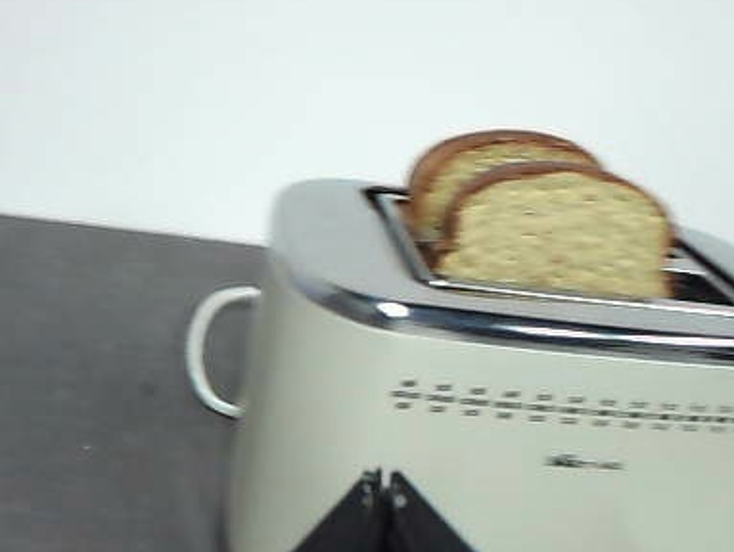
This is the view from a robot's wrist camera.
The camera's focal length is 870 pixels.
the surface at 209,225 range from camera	32.3 inches
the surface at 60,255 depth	28.4 inches
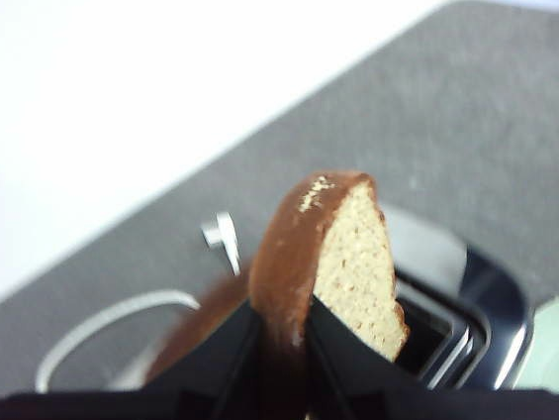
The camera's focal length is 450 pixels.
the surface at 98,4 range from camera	19.9 inches
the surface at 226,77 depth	25.8 inches
